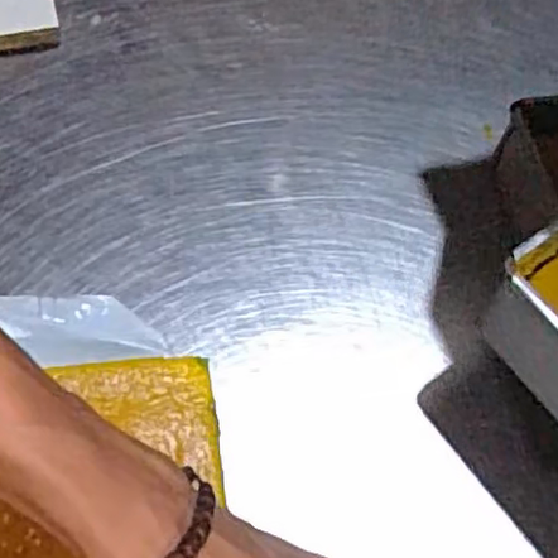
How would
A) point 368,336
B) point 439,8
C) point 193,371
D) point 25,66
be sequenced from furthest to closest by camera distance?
point 439,8 > point 25,66 > point 368,336 > point 193,371

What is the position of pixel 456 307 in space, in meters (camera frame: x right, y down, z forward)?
(0.102, 0.015, 0.475)

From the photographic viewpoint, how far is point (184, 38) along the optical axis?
1.809 ft

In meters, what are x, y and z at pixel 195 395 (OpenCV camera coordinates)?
(-0.041, 0.056, 0.409)

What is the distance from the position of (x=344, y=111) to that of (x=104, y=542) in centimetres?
34.5

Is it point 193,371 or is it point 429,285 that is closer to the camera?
point 193,371

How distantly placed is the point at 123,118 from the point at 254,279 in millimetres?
143

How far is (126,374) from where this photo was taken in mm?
408

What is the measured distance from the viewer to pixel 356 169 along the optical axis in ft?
1.705

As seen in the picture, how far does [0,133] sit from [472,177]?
302 mm

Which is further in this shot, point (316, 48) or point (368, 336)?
point (316, 48)

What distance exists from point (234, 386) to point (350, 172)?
0.521ft

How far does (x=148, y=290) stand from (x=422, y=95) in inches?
9.27

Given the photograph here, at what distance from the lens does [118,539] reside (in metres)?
0.275

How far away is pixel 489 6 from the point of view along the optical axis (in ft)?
1.961

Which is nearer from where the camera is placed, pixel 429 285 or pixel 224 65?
pixel 429 285

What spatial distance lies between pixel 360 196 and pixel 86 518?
0.293m

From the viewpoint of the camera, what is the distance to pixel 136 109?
1.726 feet

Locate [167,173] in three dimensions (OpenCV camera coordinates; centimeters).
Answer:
(-7.0, -6.7, 50.3)

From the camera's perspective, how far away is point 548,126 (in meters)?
0.479

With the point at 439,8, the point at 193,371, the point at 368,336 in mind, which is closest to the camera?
the point at 193,371

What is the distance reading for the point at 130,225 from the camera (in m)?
0.484

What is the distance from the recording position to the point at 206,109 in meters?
0.527
